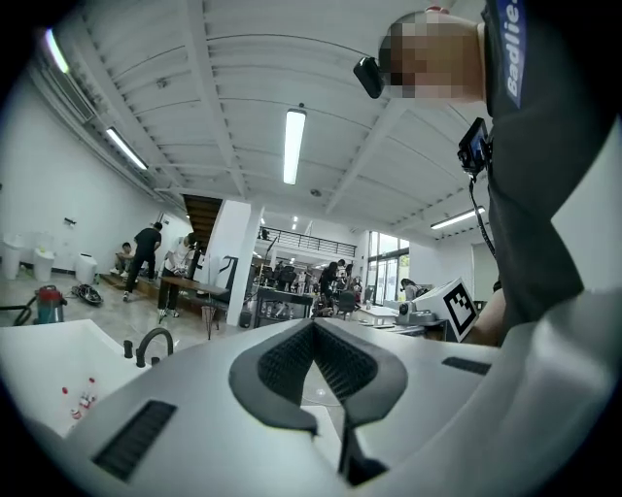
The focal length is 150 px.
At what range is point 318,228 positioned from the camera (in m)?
5.285

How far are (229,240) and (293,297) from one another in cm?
227.5

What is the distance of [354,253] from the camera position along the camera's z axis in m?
5.161

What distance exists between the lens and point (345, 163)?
2070mm

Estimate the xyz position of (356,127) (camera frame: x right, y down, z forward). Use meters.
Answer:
(0.538, -1.449, 1.437)

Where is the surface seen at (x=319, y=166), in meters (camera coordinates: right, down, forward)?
(0.126, -1.338, 2.237)

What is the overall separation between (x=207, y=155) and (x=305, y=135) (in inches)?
75.24

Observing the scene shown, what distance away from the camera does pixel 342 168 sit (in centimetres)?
218.1

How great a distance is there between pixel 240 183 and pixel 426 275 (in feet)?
19.471

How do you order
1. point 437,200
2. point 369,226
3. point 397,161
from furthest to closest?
point 369,226 → point 437,200 → point 397,161

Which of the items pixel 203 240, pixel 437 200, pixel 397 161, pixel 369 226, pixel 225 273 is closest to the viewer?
pixel 397 161

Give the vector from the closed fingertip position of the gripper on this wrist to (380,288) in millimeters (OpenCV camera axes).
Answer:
(2649, 1563, 5119)

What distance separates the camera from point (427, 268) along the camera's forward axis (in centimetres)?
413.0

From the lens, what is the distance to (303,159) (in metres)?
2.135

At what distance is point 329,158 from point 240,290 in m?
2.921

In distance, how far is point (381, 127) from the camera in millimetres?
1238

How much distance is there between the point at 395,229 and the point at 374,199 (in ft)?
4.365

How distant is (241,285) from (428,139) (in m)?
3.865

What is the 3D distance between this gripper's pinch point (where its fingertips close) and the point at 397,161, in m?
2.435

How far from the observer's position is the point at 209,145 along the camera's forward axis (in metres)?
1.864

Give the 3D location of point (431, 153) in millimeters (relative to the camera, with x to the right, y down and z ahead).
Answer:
(1605, -1258, 1439)

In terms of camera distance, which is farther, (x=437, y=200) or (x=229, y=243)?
(x=229, y=243)

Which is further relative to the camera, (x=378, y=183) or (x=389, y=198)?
(x=389, y=198)

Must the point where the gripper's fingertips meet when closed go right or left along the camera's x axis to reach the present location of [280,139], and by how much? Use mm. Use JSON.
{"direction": "left", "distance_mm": 451}

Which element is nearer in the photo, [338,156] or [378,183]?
[338,156]

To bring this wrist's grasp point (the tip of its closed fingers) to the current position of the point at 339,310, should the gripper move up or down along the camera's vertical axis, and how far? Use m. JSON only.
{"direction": "down", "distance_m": 1.277}

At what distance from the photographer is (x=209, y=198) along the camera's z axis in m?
3.443
